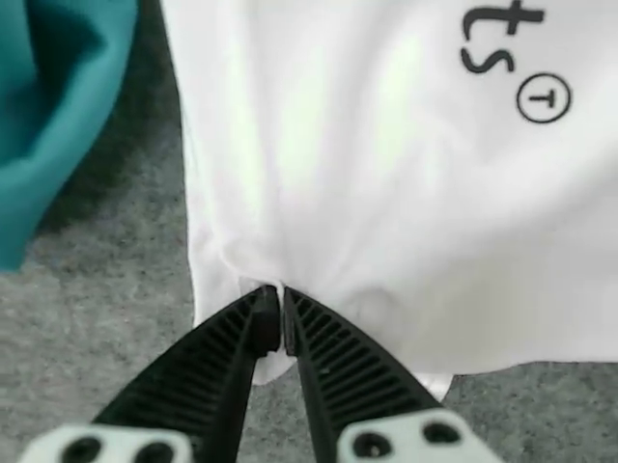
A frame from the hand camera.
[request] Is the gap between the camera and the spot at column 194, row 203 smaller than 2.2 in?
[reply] No.
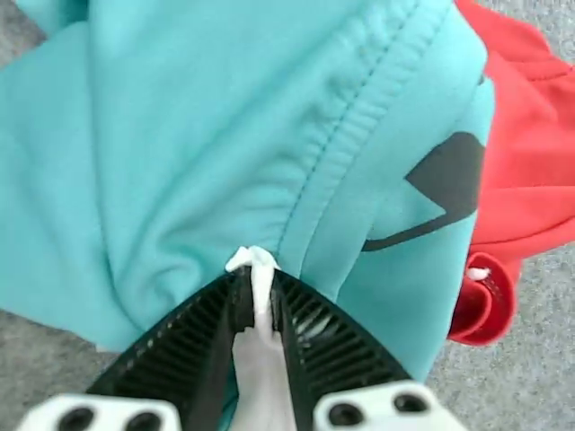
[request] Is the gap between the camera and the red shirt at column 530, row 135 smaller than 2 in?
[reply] No.
